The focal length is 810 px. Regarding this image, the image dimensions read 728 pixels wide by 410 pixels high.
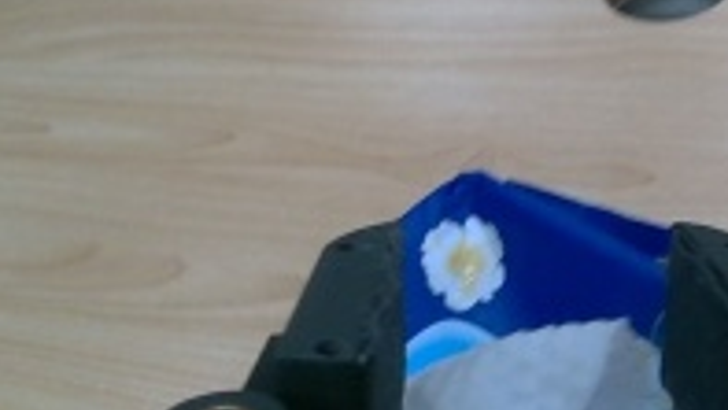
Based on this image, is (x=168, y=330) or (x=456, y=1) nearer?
(x=168, y=330)

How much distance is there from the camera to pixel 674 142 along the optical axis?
0.25 metres

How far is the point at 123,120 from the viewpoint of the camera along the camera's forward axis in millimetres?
359

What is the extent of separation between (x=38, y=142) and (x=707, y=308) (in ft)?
1.11

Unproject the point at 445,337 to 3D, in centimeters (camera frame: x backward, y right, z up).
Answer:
(-18.5, 1.9, -3.1)

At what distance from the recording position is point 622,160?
24.9 cm

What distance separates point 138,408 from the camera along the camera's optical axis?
246 millimetres

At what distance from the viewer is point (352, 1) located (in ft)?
1.21

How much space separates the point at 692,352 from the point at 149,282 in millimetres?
225

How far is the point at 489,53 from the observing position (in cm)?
31.1

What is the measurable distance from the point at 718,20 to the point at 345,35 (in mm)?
153

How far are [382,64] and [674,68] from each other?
116 millimetres

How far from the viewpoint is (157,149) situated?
0.34 metres

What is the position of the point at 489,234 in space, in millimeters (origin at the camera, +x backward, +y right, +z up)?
(-193, 31, -7)

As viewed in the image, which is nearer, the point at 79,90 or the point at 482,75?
the point at 482,75

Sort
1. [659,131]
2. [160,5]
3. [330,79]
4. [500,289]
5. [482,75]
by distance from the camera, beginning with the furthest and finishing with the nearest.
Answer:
[160,5] > [330,79] > [482,75] > [659,131] > [500,289]

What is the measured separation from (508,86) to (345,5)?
0.11m

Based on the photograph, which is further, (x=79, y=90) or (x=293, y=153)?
(x=79, y=90)

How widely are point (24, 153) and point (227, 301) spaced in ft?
0.50

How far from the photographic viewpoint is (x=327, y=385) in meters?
0.07

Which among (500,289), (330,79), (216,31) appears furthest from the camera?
(216,31)

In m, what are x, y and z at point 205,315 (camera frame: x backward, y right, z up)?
(-0.263, -0.049, -0.035)

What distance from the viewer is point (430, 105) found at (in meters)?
0.30
